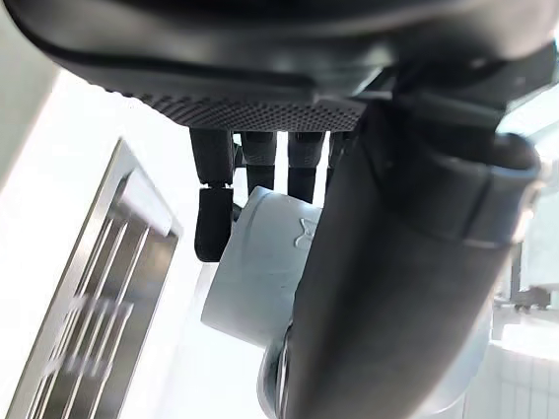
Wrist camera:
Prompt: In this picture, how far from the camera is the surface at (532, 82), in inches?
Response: 1.8

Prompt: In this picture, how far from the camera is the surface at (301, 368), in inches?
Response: 2.8

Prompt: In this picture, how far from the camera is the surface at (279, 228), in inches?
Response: 4.7

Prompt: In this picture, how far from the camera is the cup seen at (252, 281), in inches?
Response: 4.3

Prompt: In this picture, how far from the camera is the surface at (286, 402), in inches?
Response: 3.1

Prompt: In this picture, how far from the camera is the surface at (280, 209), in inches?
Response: 4.9

